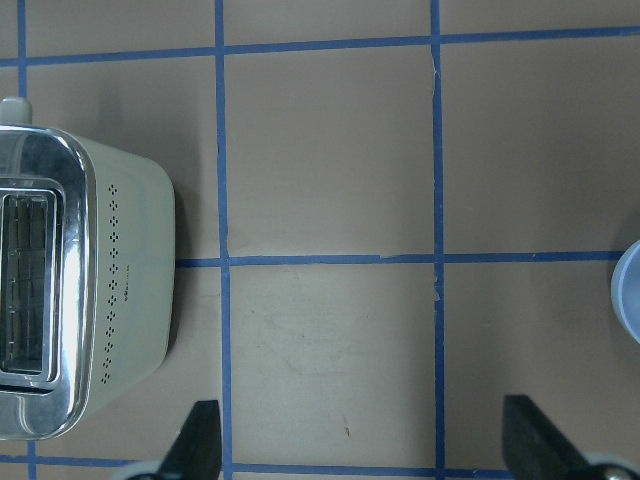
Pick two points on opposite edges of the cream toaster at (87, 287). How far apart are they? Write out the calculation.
Actual span ~ 22.7 cm
Edge pixels: (87, 415), (88, 139)
Span in pixels = sqrt((88 - 87)**2 + (415 - 139)**2) = 276 px
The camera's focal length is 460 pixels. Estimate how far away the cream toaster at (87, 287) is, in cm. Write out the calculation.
Depth = focal length * actual span / span in pixels = 460 * 22.7 / 276 = 37.8 cm
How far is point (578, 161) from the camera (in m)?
0.495
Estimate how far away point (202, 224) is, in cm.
52.7
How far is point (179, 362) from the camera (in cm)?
53.2
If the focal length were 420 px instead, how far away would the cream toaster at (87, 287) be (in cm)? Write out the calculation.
Depth = focal length * actual span / span in pixels = 420 * 22.7 / 276 = 34.5 cm
